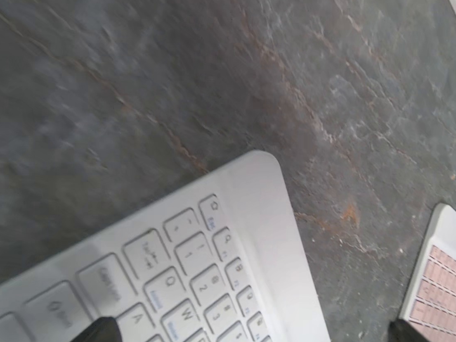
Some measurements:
If the hand keeps moving straight where it points, how far until the fingertips are level with the white keys located at (206, 285)?
a: 2 cm
b: 3 cm
c: 10 cm
d: 6 cm
Answer: b
Hey, is the hand aimed at the white keys located at (206, 285) to within about 1 cm?
a: Yes
b: No
Answer: b
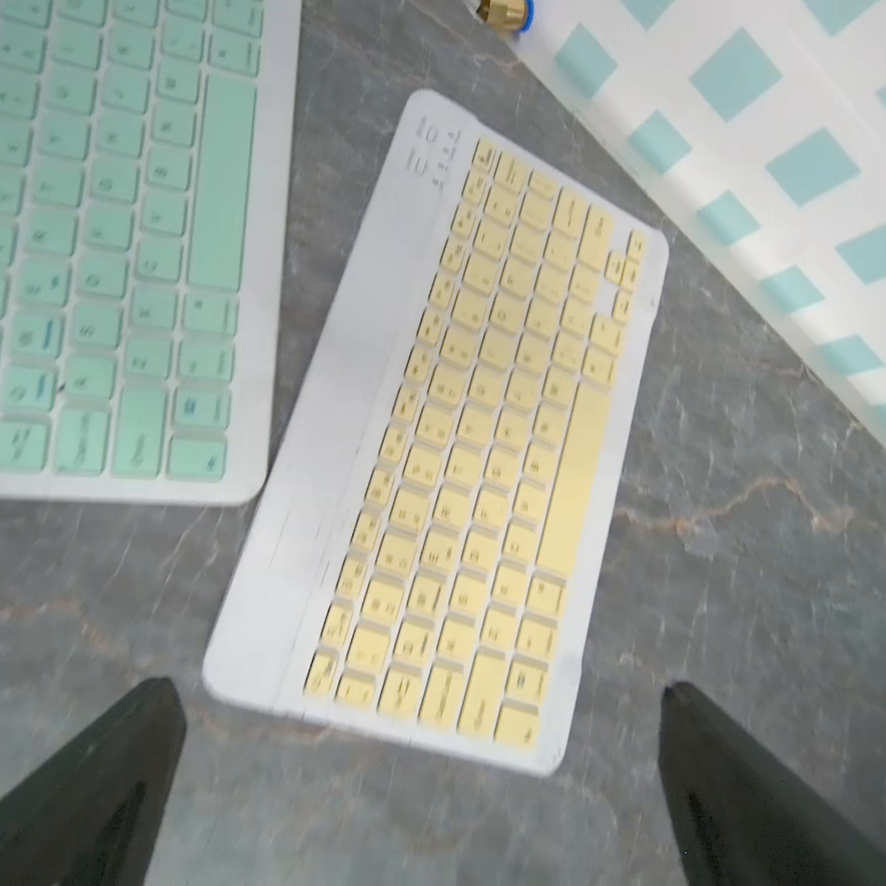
If the hand keeps moving straight where it points, how far until the fingertips are level with the yellow-keyed keypad located at (468, 461)?
a: 12 cm
b: 7 cm
c: 2 cm
d: 4 cm
Answer: a
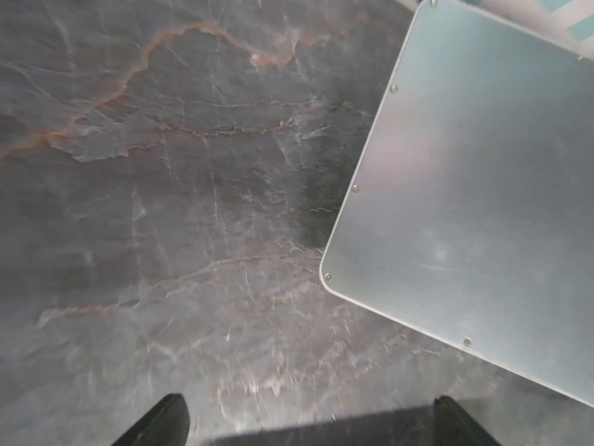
If the hand keeps moving straight where it points, how far until the fingertips are level with the single keypad located at (538, 200)?
a: 5 cm
b: 15 cm
c: 3 cm
d: 8 cm
Answer: d
